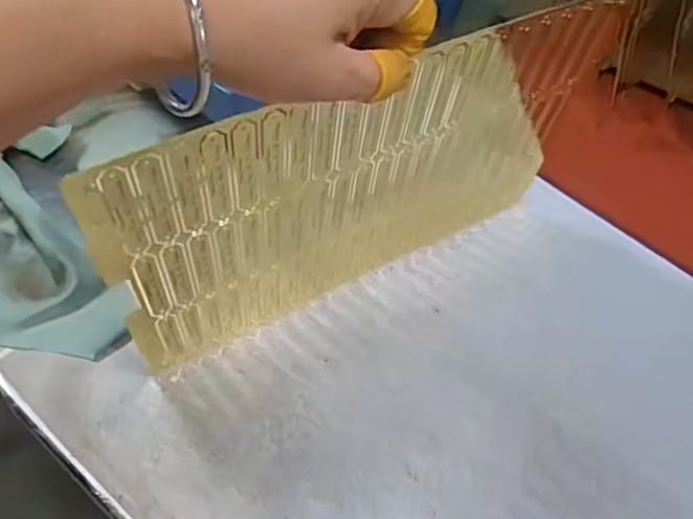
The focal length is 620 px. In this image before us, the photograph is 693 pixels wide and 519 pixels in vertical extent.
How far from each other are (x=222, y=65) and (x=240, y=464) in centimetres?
23.2

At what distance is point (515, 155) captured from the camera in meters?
0.411

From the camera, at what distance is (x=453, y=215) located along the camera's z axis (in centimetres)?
44.0

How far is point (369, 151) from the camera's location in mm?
314

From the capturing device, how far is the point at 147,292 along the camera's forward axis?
30.9cm

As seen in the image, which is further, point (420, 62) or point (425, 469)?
point (425, 469)

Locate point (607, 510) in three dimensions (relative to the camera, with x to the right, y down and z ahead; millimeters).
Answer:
(146, 140, 347)

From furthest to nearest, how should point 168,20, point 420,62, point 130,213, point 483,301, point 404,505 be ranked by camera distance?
1. point 483,301
2. point 404,505
3. point 420,62
4. point 130,213
5. point 168,20

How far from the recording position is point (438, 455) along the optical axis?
36.9 cm

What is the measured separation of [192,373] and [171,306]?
72 mm

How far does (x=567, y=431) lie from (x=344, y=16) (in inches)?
10.85

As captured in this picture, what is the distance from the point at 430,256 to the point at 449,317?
5.0cm

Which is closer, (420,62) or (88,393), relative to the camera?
(420,62)

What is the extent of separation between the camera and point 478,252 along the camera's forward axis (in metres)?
0.451

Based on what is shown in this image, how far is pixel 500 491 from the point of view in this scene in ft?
1.164

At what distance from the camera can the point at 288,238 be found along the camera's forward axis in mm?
339

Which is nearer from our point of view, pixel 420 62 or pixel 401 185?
pixel 420 62

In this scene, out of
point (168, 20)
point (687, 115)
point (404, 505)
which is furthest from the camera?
point (687, 115)

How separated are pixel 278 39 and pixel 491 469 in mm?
270

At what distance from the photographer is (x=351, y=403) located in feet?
1.261

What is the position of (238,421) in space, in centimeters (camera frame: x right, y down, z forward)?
(-6.5, 9.6, 37.0)

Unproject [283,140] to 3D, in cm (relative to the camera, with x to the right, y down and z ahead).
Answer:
(-2.7, -5.1, 26.7)

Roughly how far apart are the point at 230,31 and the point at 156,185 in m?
0.071
